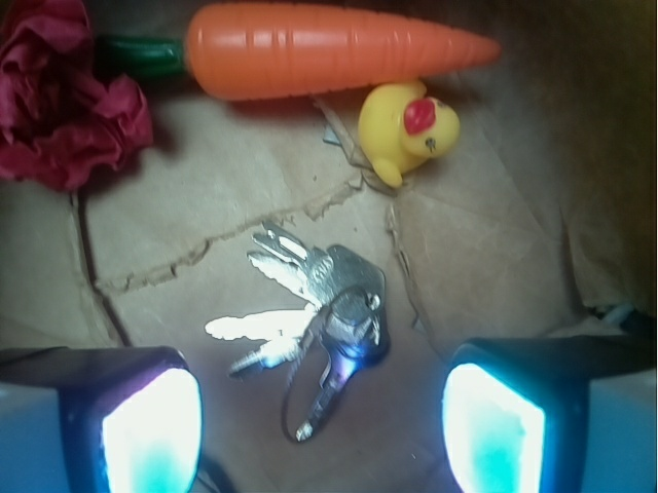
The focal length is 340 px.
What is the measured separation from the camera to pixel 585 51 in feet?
0.317

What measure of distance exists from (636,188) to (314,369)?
0.121m

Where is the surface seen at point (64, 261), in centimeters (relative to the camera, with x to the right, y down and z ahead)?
(-8.8, 0.4, 11.6)

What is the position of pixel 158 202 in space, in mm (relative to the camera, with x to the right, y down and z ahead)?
(-56, -18, 122)

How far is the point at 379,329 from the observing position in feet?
0.399

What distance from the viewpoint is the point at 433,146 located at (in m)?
0.099

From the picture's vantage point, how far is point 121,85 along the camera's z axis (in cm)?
9.7

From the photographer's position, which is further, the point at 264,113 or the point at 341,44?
the point at 264,113

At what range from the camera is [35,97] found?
8.1 centimetres

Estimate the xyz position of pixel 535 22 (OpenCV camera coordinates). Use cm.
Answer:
(7.5, -7.8, 10.5)

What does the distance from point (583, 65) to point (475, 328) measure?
0.096 meters

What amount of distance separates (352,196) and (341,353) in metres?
0.057

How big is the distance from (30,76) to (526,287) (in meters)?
0.171

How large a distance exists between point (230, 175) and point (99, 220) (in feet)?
0.165

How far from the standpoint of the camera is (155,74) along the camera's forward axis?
4.25 inches

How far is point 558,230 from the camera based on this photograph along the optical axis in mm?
124

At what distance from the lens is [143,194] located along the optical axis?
0.401 feet

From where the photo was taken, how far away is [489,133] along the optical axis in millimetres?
128

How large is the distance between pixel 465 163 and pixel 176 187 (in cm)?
11.0

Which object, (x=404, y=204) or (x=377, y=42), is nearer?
(x=377, y=42)

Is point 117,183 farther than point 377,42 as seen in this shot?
Yes
